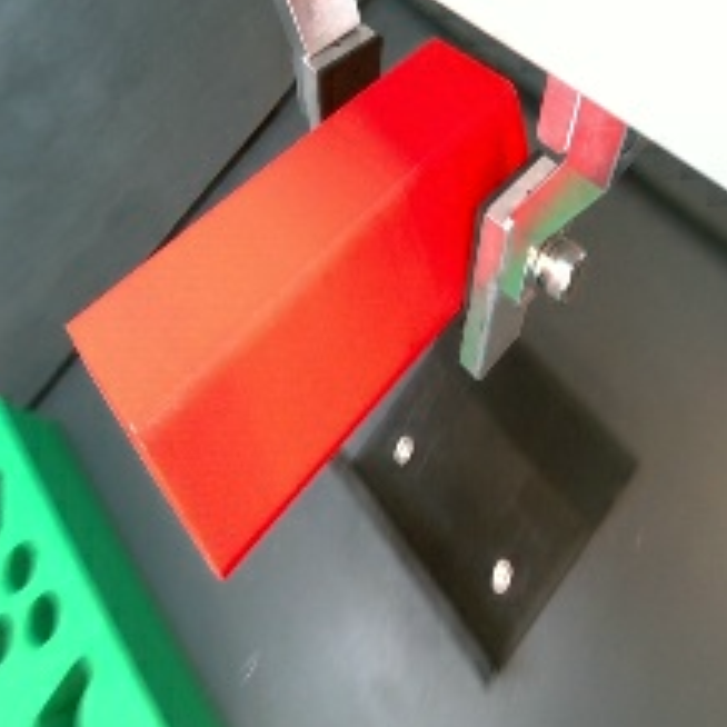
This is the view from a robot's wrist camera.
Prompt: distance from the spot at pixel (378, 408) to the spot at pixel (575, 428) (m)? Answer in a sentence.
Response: Measured in 3D, the distance from the spot at pixel (378, 408) to the spot at pixel (575, 428) is 0.115 m.

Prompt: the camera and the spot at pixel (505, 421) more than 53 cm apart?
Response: No

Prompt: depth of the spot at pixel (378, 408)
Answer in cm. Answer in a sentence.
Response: The spot at pixel (378, 408) is at a depth of 32.5 cm.

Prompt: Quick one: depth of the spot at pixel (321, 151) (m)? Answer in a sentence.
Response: From where the picture was taken, the spot at pixel (321, 151) is about 0.127 m away.

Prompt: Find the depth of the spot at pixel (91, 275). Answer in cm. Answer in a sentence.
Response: In this image, the depth of the spot at pixel (91, 275) is roughly 39.4 cm.

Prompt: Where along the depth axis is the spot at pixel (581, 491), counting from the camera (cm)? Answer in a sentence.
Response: From the viewpoint of this photo, the spot at pixel (581, 491) is 26.9 cm away.

